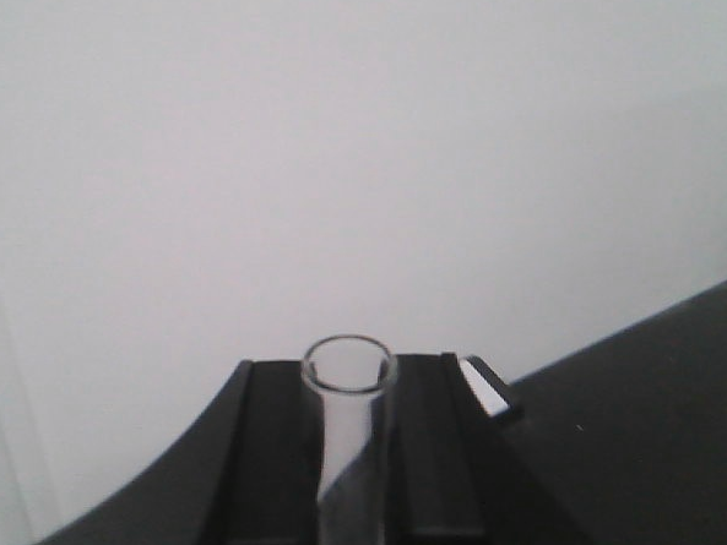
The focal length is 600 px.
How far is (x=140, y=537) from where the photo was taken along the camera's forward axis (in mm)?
68

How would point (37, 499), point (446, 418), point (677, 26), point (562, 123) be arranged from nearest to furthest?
point (446, 418), point (37, 499), point (562, 123), point (677, 26)

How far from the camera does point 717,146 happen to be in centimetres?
123.6

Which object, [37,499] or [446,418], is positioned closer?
[446,418]

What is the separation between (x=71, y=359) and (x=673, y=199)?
1064 mm

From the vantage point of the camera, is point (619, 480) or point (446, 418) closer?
point (446, 418)

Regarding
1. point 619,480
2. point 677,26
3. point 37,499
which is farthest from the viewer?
point 677,26

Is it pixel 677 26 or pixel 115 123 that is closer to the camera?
pixel 115 123

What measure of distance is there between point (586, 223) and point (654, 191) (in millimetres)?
196

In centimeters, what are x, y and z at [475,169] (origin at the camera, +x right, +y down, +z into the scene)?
(16.1, -14.9, 87.2)

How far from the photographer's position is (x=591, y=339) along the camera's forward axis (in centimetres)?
106.1

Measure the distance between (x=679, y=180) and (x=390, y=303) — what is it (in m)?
0.70

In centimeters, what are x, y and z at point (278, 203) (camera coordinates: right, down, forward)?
(-9.8, -8.0, 70.2)

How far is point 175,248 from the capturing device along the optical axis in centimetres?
63.8

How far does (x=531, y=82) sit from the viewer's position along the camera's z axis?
0.92m

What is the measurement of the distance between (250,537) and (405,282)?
74.7 cm

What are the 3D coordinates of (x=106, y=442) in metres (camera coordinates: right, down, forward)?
(-0.262, 0.174, 0.620)

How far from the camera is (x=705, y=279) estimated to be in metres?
1.25

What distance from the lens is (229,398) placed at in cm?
10.1

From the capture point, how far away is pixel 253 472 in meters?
0.09

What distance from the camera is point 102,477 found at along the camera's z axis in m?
0.62

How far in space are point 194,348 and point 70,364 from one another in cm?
12.4

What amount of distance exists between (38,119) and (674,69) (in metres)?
1.04
